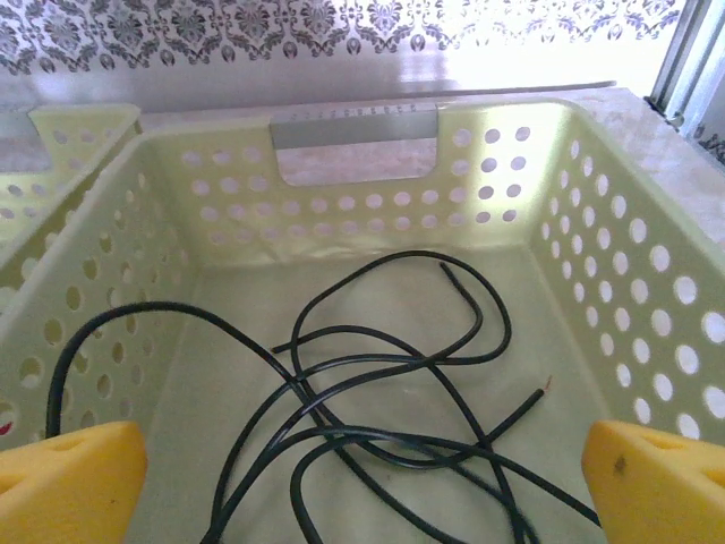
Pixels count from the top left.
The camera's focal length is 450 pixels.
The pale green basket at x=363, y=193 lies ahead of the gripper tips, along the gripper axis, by 156 mm.
